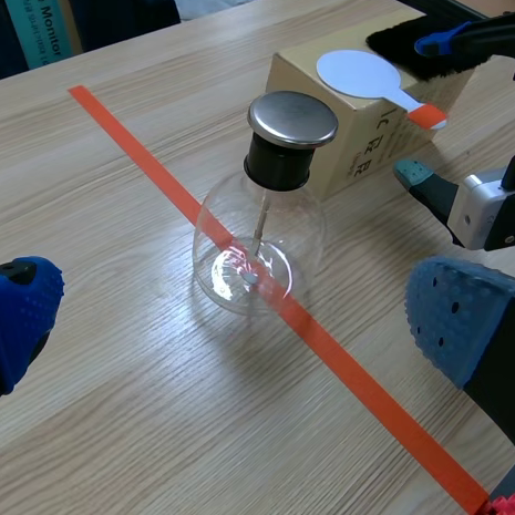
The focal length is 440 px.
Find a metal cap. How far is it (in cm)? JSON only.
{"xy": [289, 119], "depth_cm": 23.1}
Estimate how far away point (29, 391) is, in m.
0.296
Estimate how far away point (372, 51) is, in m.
0.373
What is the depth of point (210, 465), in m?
0.273
